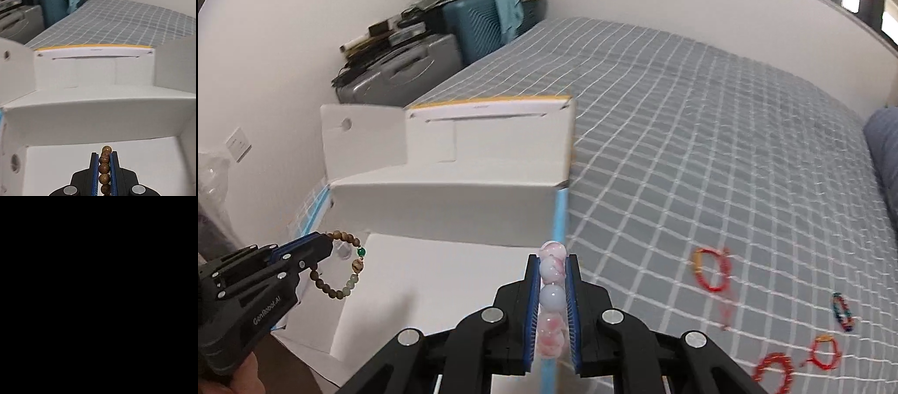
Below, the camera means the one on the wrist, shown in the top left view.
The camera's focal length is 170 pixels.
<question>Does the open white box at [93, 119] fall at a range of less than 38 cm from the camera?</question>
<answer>yes</answer>
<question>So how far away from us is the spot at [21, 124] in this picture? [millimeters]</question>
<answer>258 mm or so.</answer>
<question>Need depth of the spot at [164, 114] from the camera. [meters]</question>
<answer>Somewhere near 0.271 m.</answer>
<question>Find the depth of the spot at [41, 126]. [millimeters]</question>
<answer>It's roughly 266 mm from the lens.</answer>
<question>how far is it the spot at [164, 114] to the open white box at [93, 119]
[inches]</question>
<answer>Roughly 4.7 in in a straight line.</answer>
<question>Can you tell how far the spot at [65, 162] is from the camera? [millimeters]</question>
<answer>Depth: 289 mm.</answer>
